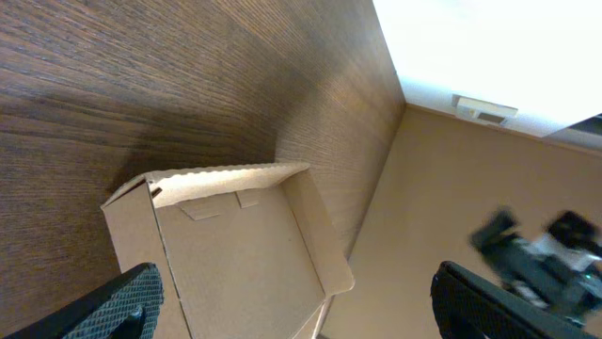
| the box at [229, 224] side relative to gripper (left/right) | left |
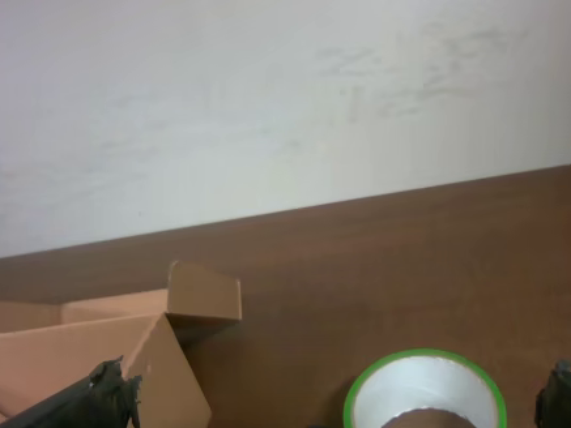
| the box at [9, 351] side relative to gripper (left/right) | left |
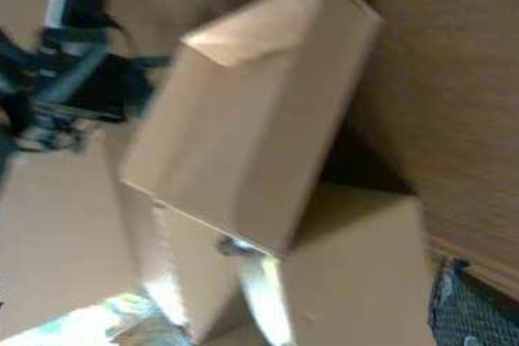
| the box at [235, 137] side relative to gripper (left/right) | right |
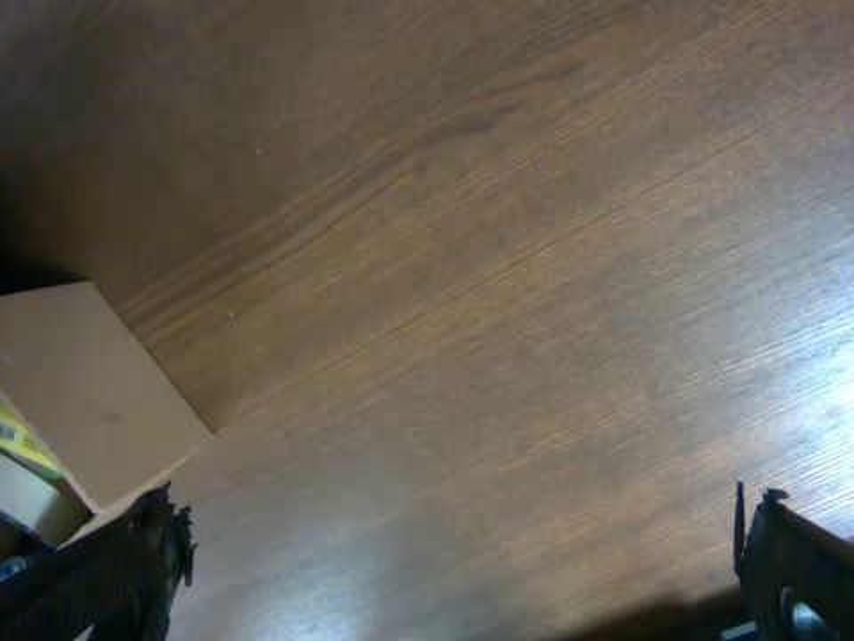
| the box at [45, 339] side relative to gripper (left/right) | left |
